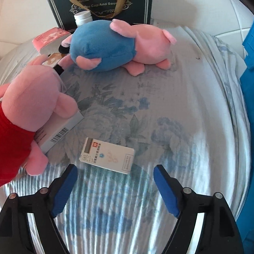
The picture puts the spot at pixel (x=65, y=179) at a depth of 8.1 centimeters.
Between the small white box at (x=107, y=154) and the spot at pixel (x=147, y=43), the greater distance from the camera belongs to the spot at pixel (x=147, y=43).
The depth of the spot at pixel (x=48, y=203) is 5.6 centimeters.
